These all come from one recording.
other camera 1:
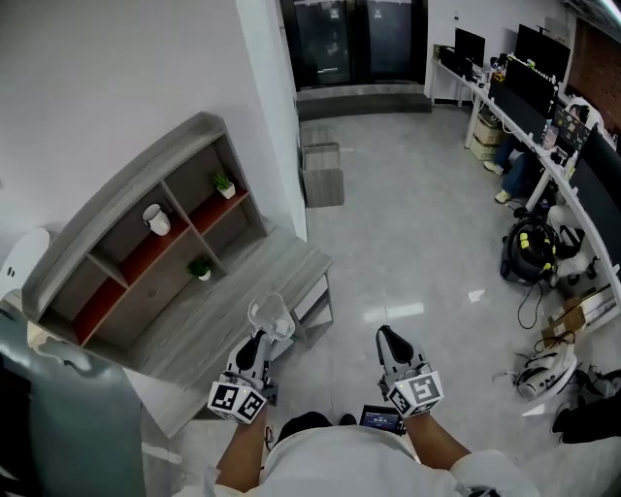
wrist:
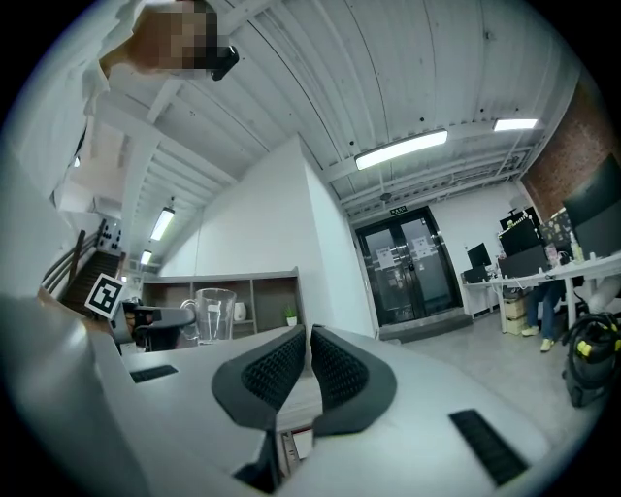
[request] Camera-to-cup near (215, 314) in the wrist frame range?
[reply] 0.22 m
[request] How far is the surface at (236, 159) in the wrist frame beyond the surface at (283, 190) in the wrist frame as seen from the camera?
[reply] 0.32 m
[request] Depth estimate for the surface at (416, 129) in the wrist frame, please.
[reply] 1.38 m
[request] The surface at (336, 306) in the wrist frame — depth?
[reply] 0.87 m
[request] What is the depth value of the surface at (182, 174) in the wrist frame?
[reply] 1.52 m
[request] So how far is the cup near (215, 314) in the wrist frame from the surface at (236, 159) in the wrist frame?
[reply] 2.02 m
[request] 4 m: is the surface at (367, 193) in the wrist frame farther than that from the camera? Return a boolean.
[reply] false
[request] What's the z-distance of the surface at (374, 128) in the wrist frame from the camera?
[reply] 1.43 m
